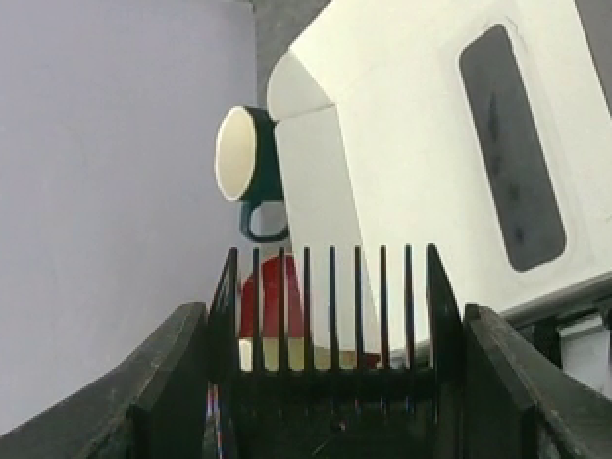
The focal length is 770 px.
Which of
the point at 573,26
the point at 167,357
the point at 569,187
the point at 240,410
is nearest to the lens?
the point at 167,357

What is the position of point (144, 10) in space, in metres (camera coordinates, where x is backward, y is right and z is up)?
(-0.929, -0.194, 0.264)

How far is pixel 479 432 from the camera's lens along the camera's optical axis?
0.384 ft

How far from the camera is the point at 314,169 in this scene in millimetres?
595

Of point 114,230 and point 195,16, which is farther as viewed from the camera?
point 195,16

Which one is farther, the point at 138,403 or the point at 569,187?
the point at 569,187

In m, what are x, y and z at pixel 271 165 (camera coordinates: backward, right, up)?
(-0.655, -0.028, 0.054)

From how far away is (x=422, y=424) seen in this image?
14.7cm

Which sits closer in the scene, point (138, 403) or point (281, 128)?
point (138, 403)

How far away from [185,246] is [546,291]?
551mm

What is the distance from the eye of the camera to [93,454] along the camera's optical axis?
0.080m

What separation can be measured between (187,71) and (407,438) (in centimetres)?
84.8

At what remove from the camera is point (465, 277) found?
1.593 feet

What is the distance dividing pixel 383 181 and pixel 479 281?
0.123 meters

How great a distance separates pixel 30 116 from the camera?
33.20 inches

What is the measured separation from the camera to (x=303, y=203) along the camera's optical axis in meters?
0.580

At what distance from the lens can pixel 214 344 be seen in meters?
0.138

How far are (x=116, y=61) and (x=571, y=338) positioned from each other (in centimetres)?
64.8

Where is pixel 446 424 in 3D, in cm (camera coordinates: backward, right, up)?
(-14.6, 2.7, -3.7)

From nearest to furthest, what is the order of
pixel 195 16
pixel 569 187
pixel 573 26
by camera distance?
pixel 573 26 < pixel 569 187 < pixel 195 16

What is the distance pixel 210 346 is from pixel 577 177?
324 millimetres

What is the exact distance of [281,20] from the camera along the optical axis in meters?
0.862
